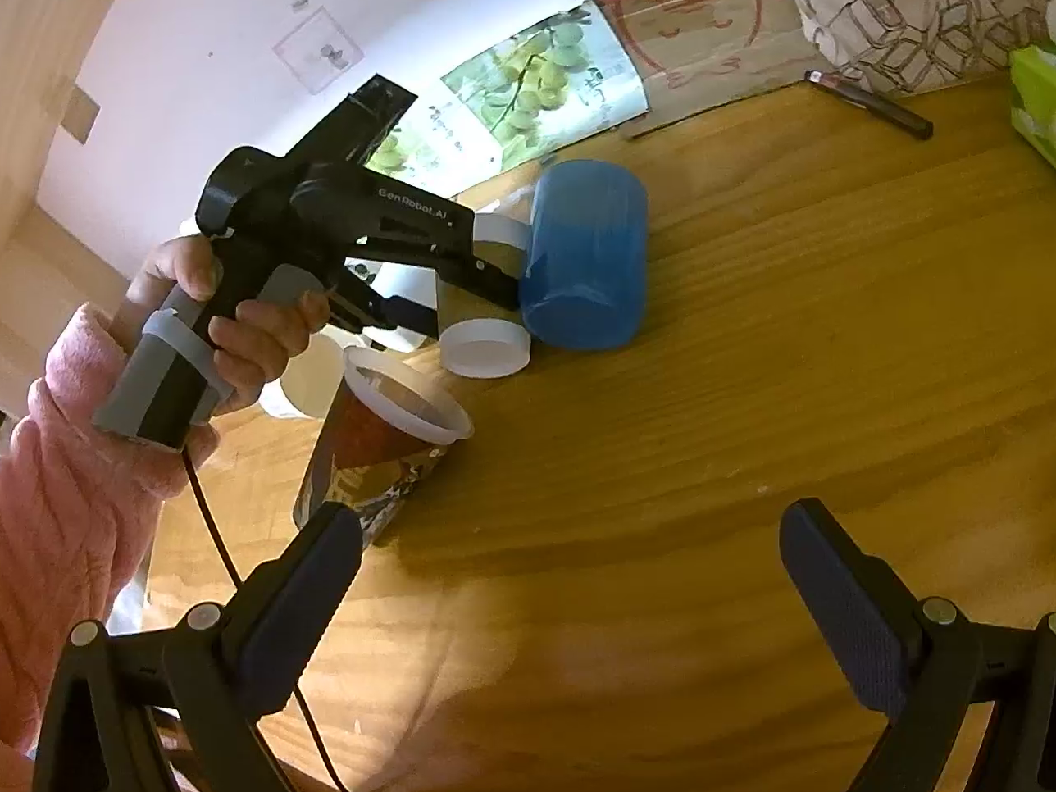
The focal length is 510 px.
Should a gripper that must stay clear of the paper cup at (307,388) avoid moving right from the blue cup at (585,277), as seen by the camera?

no

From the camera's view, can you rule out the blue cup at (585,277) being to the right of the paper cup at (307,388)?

no

